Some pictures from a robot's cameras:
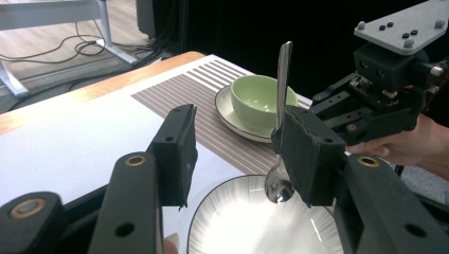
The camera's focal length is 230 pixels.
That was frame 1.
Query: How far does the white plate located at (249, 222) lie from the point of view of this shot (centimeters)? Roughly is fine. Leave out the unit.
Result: 28
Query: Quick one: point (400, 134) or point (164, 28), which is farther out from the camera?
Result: point (164, 28)
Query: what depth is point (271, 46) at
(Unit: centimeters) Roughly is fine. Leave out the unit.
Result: 135
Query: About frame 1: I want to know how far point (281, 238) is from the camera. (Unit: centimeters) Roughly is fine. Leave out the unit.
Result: 28
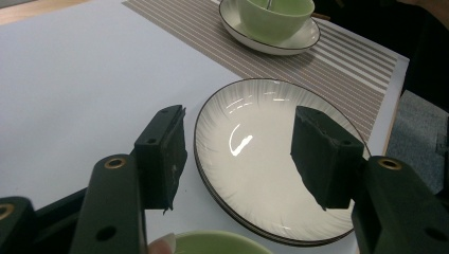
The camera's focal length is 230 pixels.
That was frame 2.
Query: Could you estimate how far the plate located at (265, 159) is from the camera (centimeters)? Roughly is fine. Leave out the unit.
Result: 24
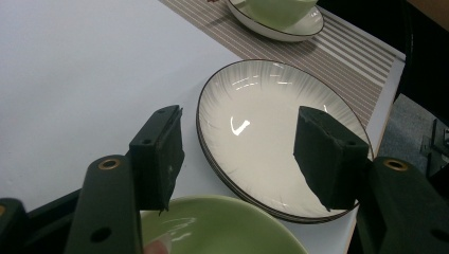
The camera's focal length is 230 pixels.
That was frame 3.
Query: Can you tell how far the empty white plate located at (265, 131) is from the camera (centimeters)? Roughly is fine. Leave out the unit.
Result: 25
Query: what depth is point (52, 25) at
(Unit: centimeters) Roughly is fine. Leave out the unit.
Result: 28
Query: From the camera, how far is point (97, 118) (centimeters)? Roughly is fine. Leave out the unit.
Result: 22
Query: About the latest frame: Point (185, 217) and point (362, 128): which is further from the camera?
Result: point (362, 128)
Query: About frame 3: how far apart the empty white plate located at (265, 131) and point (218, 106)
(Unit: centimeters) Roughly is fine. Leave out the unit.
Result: 6
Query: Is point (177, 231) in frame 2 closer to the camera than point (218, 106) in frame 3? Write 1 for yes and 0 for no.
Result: 1
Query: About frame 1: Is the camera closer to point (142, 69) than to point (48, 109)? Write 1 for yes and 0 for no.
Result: 0
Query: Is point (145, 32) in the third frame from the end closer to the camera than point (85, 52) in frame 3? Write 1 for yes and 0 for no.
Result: 0
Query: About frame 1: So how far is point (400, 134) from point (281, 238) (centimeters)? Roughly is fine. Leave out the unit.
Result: 17
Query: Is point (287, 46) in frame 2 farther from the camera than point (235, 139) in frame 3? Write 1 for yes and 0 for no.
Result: 1
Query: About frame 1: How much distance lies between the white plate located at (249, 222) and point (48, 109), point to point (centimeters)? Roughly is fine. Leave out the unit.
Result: 40
